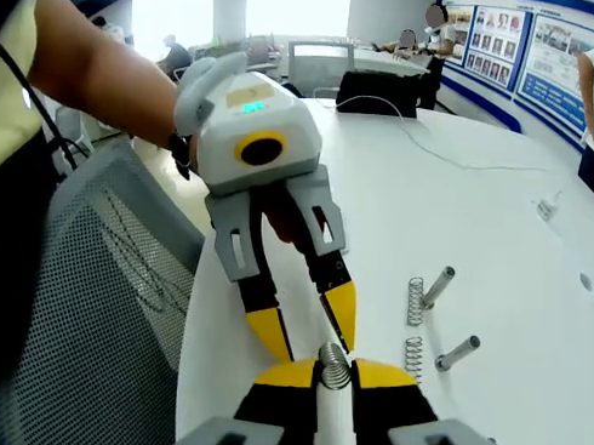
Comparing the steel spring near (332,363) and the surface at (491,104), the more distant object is the surface at (491,104).
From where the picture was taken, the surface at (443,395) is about 6.2 in away.
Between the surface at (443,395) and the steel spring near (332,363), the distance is 5.6 in.
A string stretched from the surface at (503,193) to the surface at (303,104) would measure 18.5 in.
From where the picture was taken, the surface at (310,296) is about 9.6 in away.
